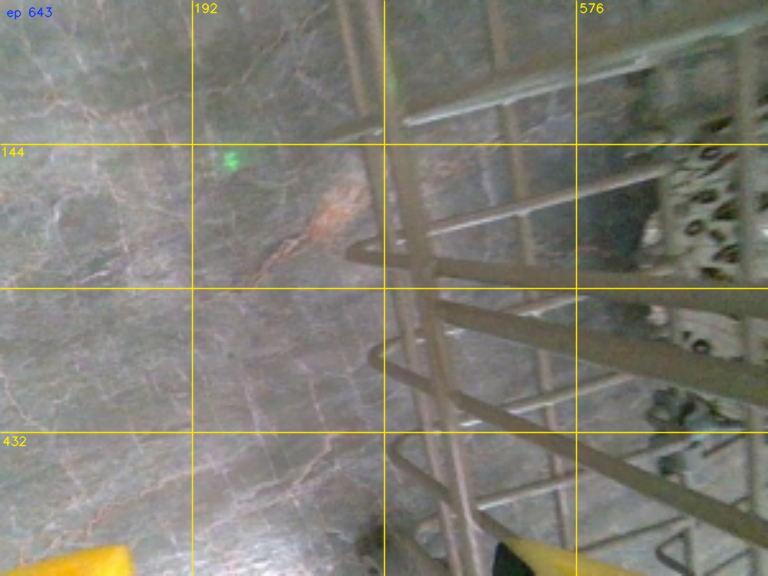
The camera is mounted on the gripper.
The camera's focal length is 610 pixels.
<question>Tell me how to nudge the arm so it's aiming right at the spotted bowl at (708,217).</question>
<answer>Right: 13.7 cm / up: 2.3 cm</answer>
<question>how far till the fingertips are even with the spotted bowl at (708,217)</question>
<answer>Around 13.8 cm</answer>
